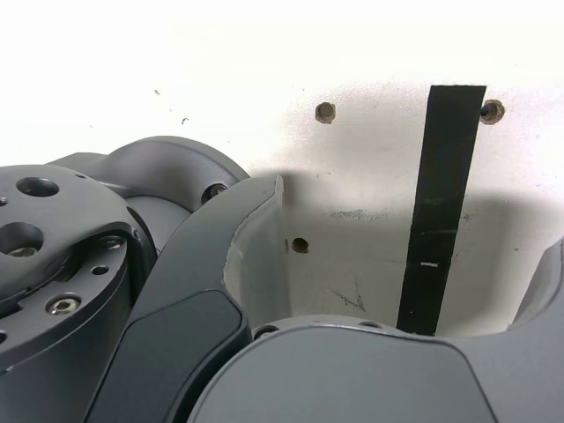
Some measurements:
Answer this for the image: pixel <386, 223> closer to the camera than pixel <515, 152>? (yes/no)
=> no
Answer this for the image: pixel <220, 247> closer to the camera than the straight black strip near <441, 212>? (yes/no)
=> yes
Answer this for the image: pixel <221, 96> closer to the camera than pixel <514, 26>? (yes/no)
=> no
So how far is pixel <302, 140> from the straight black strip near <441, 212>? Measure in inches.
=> 2.8 inches
